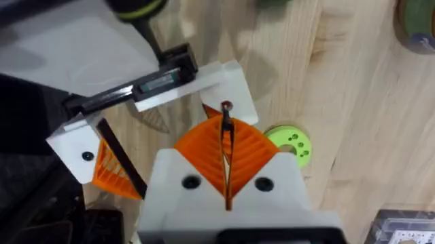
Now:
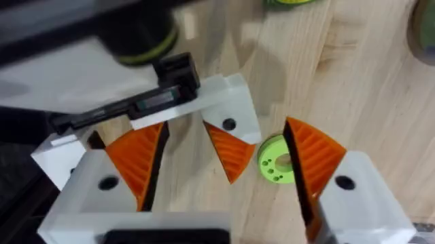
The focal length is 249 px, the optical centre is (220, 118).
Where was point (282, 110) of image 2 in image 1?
[279, 103]
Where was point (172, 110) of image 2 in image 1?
[173, 91]
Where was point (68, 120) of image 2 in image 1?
[79, 103]
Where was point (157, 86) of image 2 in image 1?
[158, 69]
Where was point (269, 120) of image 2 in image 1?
[266, 112]
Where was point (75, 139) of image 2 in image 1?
[86, 124]
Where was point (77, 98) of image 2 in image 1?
[89, 78]
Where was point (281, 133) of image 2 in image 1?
[279, 125]
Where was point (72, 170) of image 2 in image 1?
[84, 154]
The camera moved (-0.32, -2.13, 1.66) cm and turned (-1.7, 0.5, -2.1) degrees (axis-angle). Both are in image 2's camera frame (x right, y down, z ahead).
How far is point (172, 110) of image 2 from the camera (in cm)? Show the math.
In image 1: (173, 91)
Lens distortion: small
Without the rotation = (173, 91) rotated by (1.7, -0.5, 2.1) degrees = (172, 82)
Shift in y = 82 - 110 = -28 px
Pixels from centre = 82 - 118 = -36 px
Depth = (focal length * move down - pixels from centre * move ahead) / shift = (249 * (-2.13) - (-36) * 1.66) / (-28) = (-530.37 - (-59.76)) / (-28) = -470.61 / (-28) = 16.8 cm
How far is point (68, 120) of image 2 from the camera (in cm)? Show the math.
In image 1: (79, 103)
Lens distortion: small
Without the rotation = (79, 103) rotated by (1.7, -0.5, 2.1) degrees = (77, 90)
Shift in y = 90 - 120 = -30 px
Pixels from centre = 90 - 118 = -28 px
Depth = (focal length * move down - pixels from centre * move ahead) / shift = (249 * (-2.13) - (-28) * 1.66) / (-30) = (-530.37 - (-46.48)) / (-30) = -483.89 / (-30) = 16.1 cm
